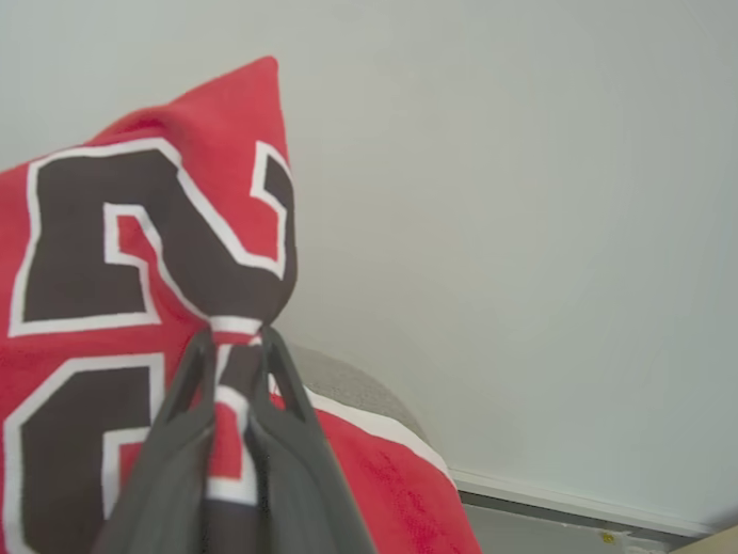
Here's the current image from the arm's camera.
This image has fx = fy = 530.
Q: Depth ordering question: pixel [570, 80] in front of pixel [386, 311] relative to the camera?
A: Yes.
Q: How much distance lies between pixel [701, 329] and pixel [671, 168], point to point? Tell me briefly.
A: About 20.0 cm, straight-line.
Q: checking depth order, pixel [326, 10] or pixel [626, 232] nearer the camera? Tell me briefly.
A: Should be pixel [326, 10].
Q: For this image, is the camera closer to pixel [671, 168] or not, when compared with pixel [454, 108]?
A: No.
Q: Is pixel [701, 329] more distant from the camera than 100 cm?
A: No.
